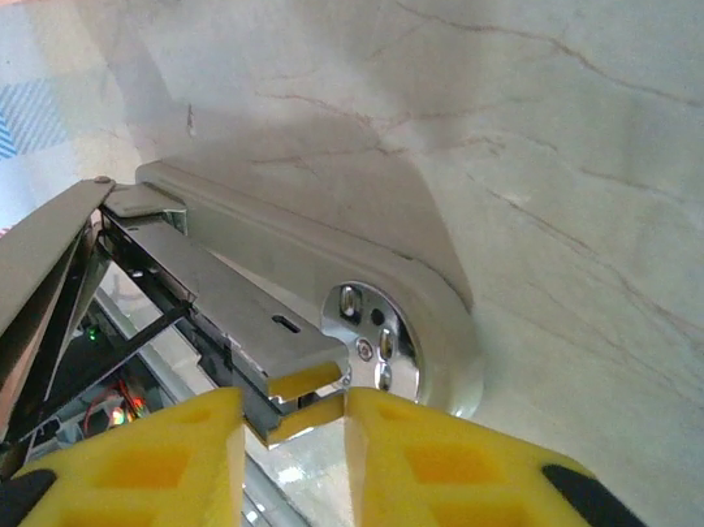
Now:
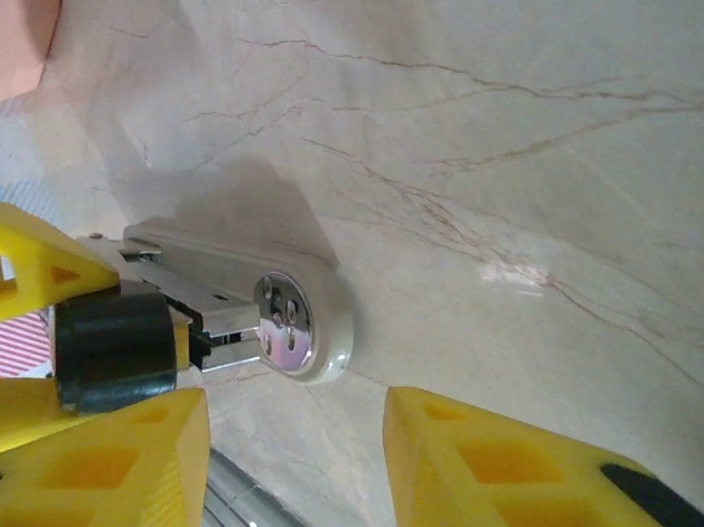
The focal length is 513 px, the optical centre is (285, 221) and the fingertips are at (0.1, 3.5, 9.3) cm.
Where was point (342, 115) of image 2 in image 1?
[600, 185]
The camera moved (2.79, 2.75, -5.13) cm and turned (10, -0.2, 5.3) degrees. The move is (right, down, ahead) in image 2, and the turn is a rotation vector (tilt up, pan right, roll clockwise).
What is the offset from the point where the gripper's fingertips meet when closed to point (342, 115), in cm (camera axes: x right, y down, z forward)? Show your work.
In image 1: (600, 185)
Lens distortion: small
Without the rotation = (600, 185) rotated by (-10, 0.2, -5.3) degrees = (601, 246)
Parallax in x = 601 - 342 = 259 px
Pixels from centre = 601 - 285 = 316 px
Depth = (focal length * move right - pixels from centre * move ahead) / parallax = (513 * 2.79 - 316 * (-5.13)) / 259 = (1431.27 - (-1621.08)) / 259 = 3052.35 / 259 = 11.8 cm
Right of the camera = (x - centre x) * depth / focal length = (342 - 285) * 11.8 / 513 = 1.3 cm
Down from the camera = (y - centre y) * depth / focal length = (115 - 221) * 11.8 / 513 = -2.4 cm
From the fingertips = (right, down, depth) - fingertips = (1.3, -2.4, 11.8) - (0.1, 3.5, 9.3) = (1.2, -5.9, 2.5) cm
If I closed now, would that point be between the fingertips? no
